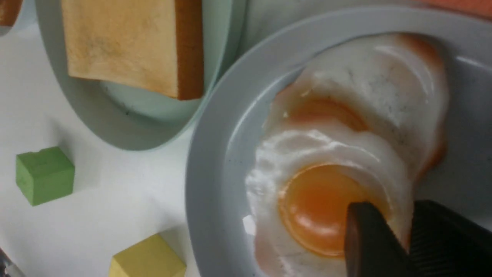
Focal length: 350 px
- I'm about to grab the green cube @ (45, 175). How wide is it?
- 52 millimetres.
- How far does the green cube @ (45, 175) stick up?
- 34 millimetres.
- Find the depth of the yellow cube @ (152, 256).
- 236 millimetres.
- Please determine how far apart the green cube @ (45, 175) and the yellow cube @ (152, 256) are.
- 134 millimetres.
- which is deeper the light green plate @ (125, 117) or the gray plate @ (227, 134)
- The light green plate.
